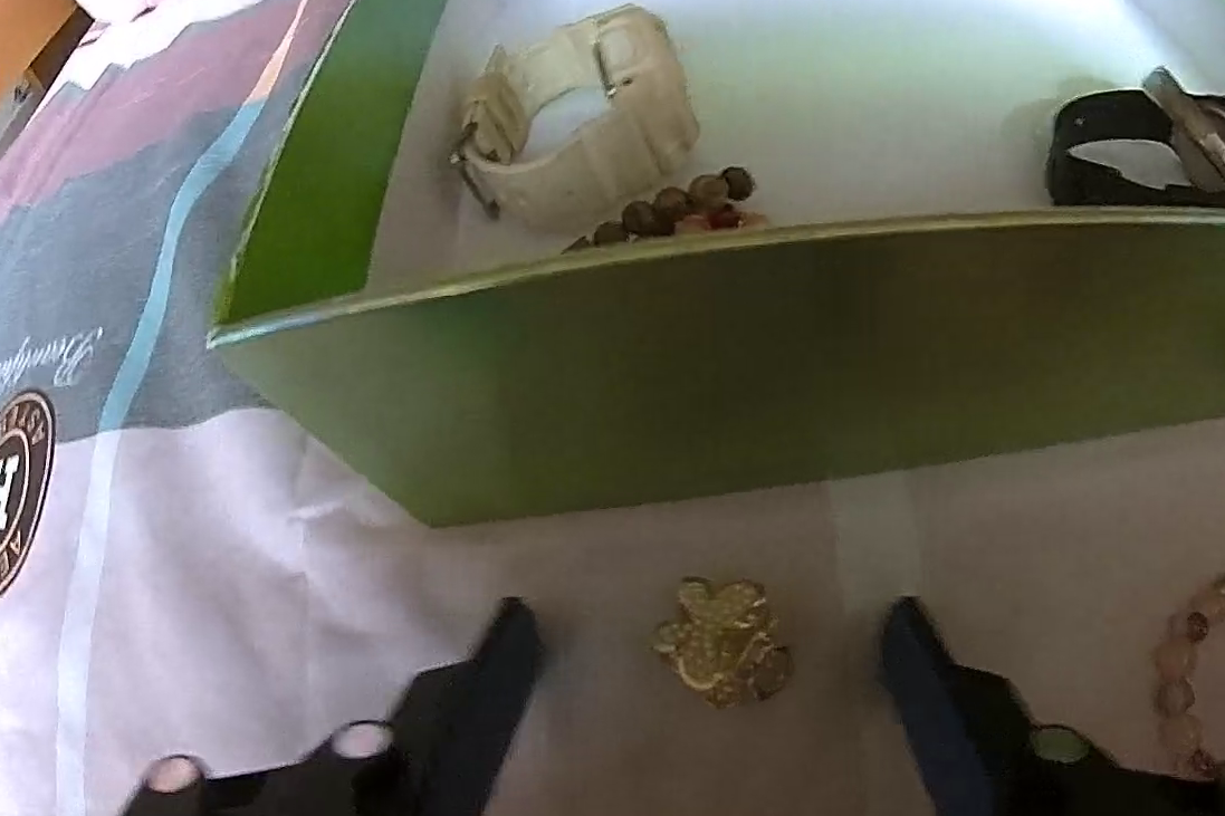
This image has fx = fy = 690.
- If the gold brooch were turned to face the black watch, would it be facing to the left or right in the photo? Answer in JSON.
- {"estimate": "right"}
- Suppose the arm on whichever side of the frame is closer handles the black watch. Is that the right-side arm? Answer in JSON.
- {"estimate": "yes"}
